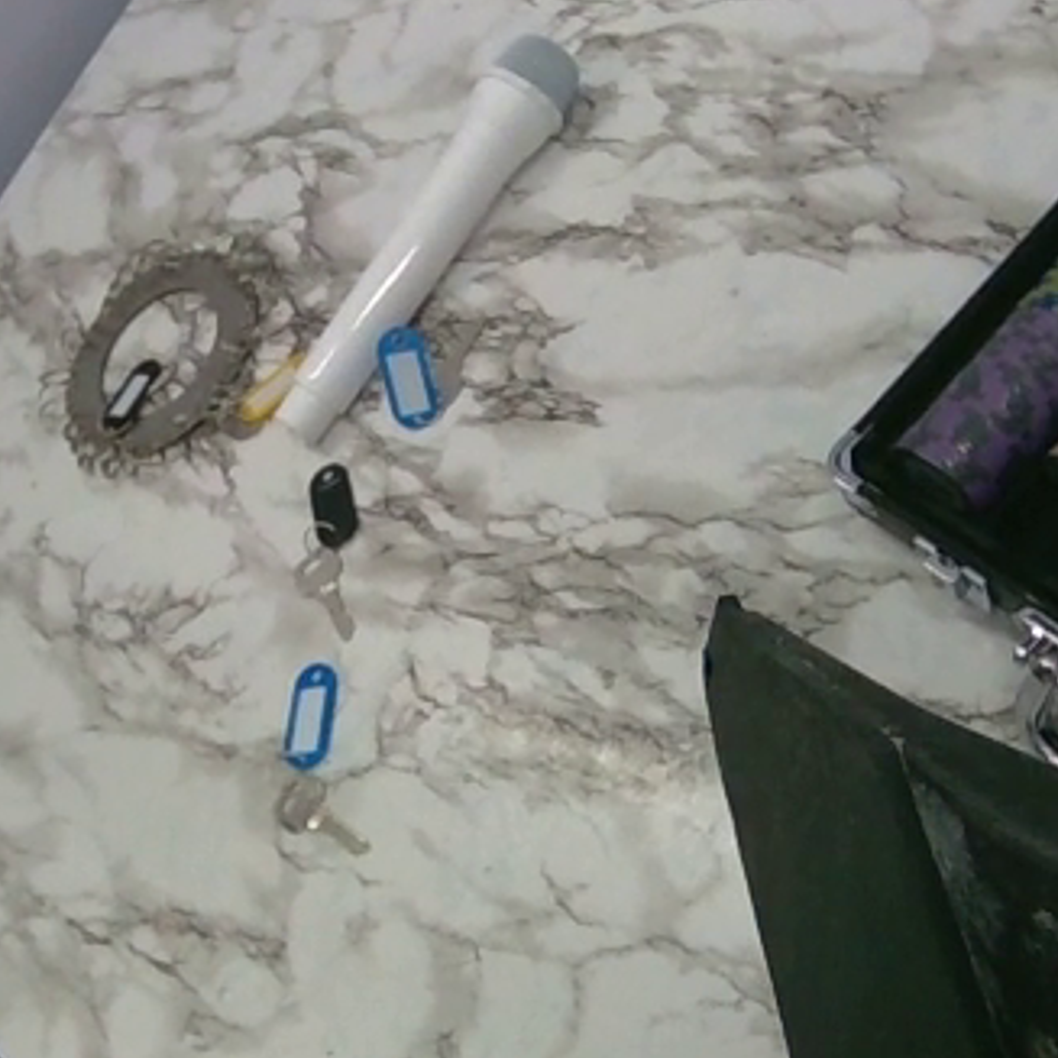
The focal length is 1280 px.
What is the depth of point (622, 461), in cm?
54.7
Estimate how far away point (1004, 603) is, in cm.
41.2
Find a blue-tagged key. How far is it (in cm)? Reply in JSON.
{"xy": [308, 726], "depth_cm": 56.3}
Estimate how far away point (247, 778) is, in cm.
57.3
